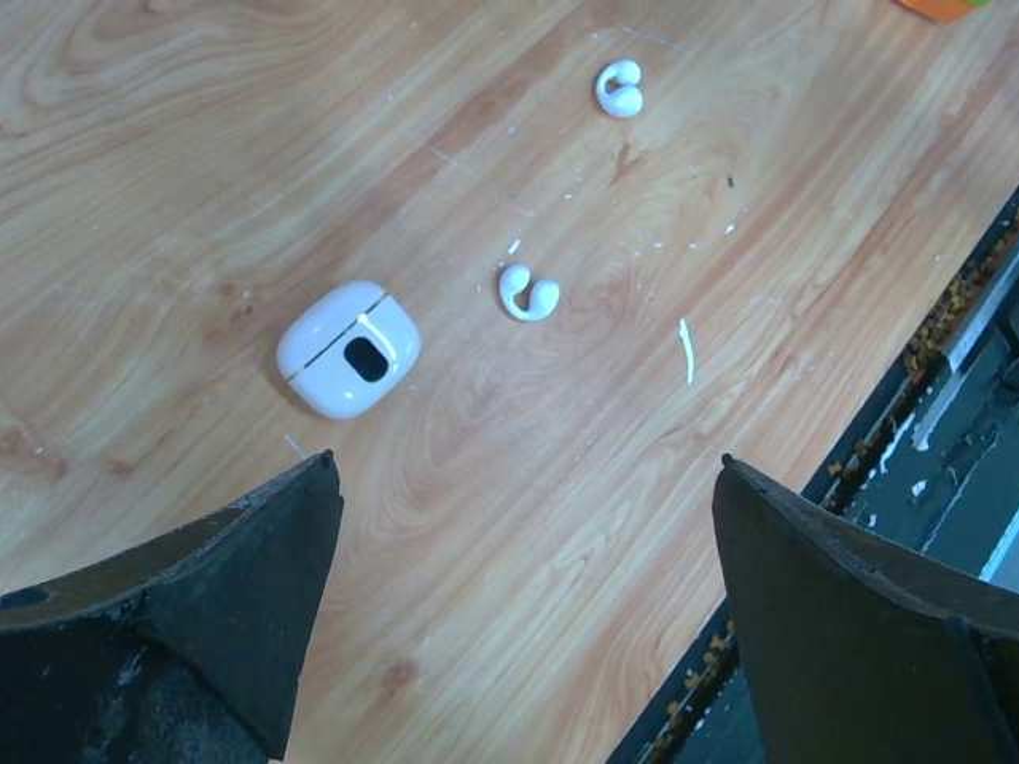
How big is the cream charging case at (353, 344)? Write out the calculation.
Actual size: about 5.2 cm
Edge pixels: (301, 397), (396, 302)
Apparent size = sqrt((396 - 301)^2 + (397 - 302)^2) = 134 px
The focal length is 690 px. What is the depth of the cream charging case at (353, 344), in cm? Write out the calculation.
Depth = focal length * actual size / apparent size = 690 * 5.2 / 134 = 26.8 cm
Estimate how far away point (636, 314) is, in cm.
34.7
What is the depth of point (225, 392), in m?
0.27
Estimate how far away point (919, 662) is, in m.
0.07
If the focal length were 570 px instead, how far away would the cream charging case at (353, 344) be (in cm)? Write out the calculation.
Depth = focal length * actual size / apparent size = 570 * 5.2 / 134 = 22.1 cm
